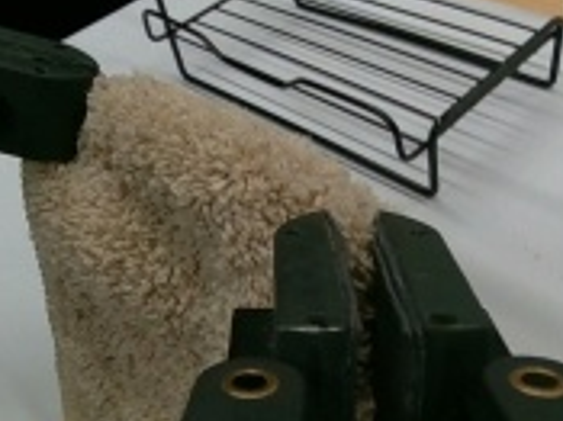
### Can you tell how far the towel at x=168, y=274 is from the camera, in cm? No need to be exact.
16 centimetres

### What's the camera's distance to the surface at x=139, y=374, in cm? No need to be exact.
17 centimetres

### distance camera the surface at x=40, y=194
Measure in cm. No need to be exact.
18 centimetres

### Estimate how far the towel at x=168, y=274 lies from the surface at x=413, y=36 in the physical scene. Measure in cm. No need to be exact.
32 centimetres

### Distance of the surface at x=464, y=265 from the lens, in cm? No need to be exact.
30 centimetres

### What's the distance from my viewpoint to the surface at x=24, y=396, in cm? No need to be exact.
29 centimetres

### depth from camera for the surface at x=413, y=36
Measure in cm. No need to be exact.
43 centimetres

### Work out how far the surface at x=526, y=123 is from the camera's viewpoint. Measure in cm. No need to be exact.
36 centimetres

